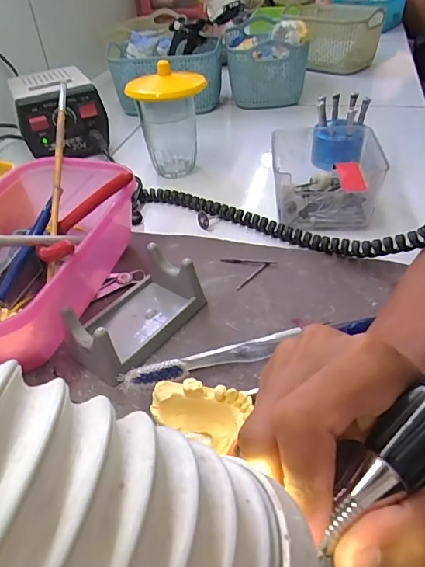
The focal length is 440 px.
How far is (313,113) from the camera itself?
64.9 centimetres

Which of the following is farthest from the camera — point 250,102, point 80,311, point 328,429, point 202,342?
point 250,102

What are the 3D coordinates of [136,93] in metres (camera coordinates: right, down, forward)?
(-0.076, -0.191, 0.440)

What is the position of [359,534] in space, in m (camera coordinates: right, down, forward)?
(0.048, 0.081, 0.141)

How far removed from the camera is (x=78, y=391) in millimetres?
283

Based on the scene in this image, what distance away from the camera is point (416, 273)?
0.291 meters

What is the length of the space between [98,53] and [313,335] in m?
0.895

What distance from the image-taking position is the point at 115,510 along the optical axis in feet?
0.282

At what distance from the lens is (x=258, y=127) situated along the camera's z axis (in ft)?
2.157

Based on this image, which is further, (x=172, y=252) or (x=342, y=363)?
(x=172, y=252)

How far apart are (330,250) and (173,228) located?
0.522 ft

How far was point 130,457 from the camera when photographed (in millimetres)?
95

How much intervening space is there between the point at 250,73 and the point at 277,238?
0.330 m

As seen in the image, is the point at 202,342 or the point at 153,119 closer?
the point at 202,342

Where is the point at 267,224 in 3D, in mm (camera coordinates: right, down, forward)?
(51, -55, 402)

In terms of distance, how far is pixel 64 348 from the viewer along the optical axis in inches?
12.15

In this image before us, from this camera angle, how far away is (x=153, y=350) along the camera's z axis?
0.304m

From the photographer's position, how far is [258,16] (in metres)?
0.720

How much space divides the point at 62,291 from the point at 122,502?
0.215m

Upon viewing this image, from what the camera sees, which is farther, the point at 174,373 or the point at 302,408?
the point at 174,373

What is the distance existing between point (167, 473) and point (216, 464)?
0.018 metres

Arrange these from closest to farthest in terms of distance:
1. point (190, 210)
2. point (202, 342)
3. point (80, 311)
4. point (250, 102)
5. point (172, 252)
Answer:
point (202, 342) < point (80, 311) < point (172, 252) < point (190, 210) < point (250, 102)

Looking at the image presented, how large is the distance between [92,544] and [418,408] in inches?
4.78
